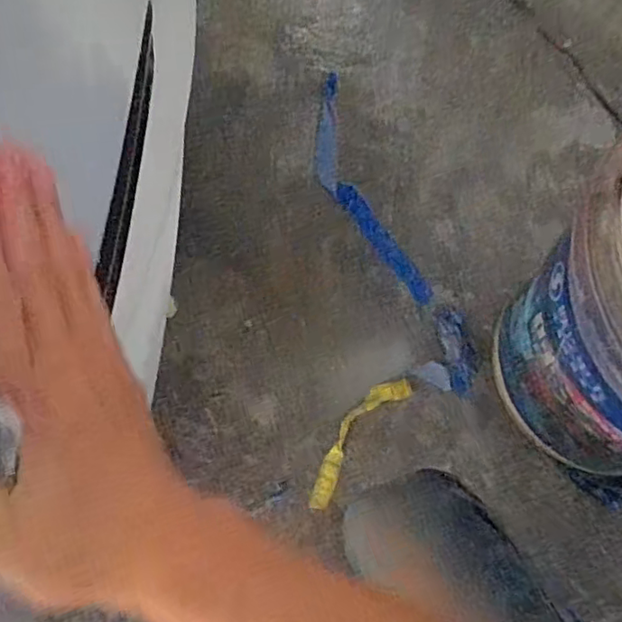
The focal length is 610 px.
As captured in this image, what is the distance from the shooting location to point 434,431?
0.71 metres

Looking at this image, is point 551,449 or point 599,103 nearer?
point 551,449

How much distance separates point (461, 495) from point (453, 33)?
2.373 ft

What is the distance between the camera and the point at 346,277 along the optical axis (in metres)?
0.77

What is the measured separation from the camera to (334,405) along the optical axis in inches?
28.49

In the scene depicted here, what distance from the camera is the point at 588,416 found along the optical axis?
53.9 cm

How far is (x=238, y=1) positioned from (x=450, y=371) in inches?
25.57

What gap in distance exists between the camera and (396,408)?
2.361ft

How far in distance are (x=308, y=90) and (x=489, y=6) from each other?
31.7 cm

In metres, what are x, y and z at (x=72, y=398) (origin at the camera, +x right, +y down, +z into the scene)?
(-0.090, 0.033, 0.237)

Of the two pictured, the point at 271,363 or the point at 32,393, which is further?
the point at 271,363

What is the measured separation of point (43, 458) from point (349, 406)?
20.51 inches

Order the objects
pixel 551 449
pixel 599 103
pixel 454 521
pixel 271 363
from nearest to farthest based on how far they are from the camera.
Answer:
pixel 454 521
pixel 551 449
pixel 271 363
pixel 599 103

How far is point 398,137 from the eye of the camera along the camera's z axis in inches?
33.00

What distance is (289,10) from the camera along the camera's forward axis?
91.5 cm

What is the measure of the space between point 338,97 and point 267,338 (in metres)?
0.37

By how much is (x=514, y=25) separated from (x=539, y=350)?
22.77 inches

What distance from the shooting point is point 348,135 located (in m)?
0.85

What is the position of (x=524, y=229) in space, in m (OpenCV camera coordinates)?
(0.281, -0.107, 0.781)

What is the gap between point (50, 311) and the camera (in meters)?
0.24

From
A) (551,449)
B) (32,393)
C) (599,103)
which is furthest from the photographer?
(599,103)

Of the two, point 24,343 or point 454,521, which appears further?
point 454,521

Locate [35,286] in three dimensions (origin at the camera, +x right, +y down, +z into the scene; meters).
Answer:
(-0.107, -0.010, 0.243)
